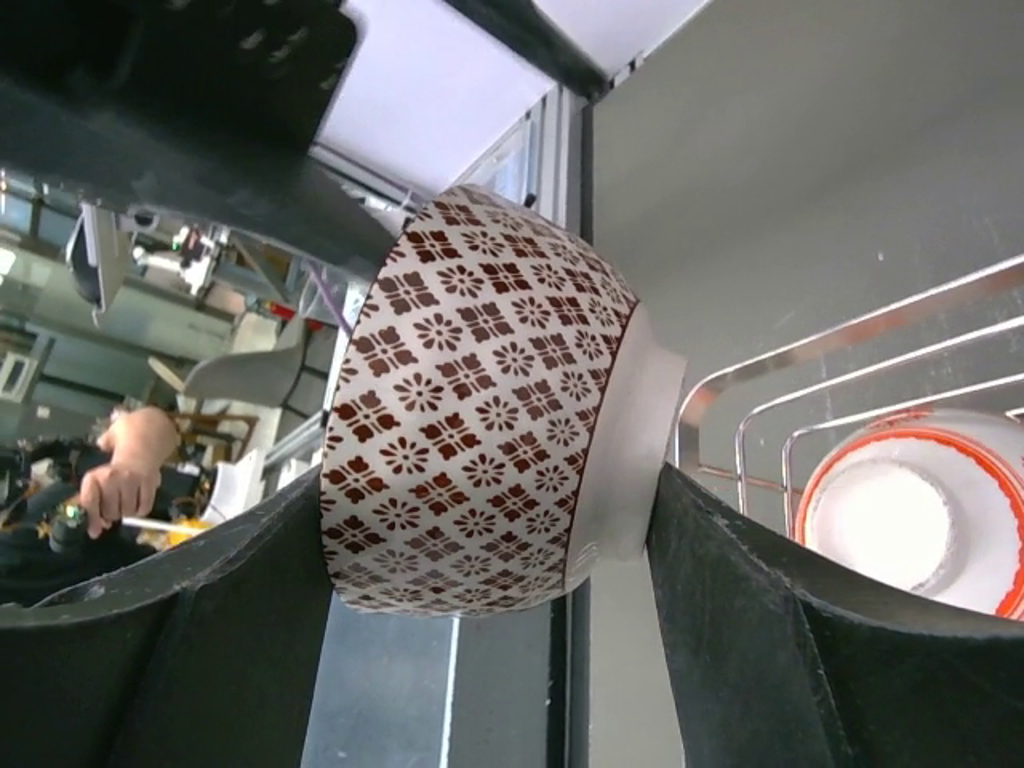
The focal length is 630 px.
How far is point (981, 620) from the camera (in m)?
0.065
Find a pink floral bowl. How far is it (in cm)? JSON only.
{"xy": [503, 416], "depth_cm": 11.7}
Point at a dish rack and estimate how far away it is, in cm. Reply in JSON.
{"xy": [994, 280], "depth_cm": 19.2}
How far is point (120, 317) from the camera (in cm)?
443.5
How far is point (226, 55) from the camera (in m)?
0.143
